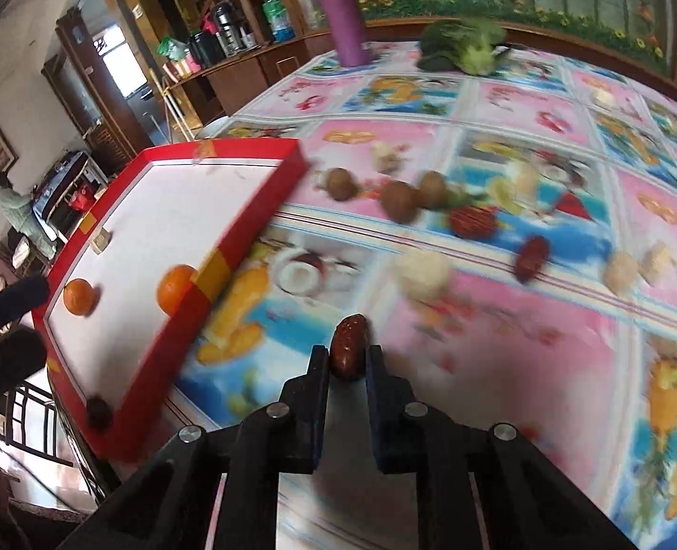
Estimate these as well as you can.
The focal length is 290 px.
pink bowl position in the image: no pink bowl in view
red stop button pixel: not visible
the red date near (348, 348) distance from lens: 12 centimetres
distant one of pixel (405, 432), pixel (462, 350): pixel (462, 350)
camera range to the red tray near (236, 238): 18 centimetres
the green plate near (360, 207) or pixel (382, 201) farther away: no green plate in view
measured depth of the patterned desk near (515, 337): 12 centimetres
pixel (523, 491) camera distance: 4 centimetres
